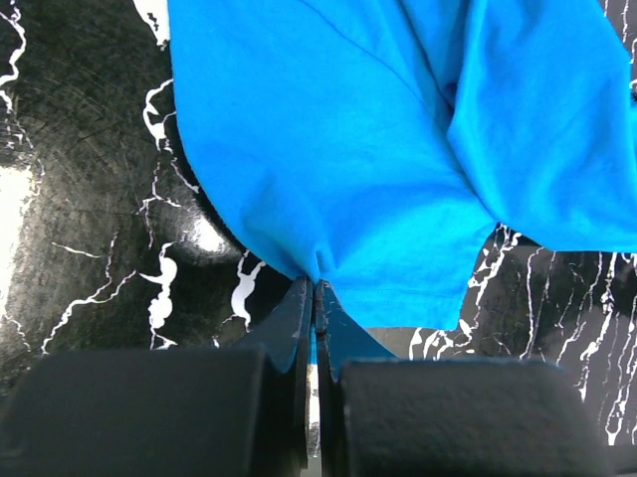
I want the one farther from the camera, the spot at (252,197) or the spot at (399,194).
the spot at (399,194)
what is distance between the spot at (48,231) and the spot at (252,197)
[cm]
7.4 cm
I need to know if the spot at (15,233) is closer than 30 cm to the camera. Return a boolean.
true
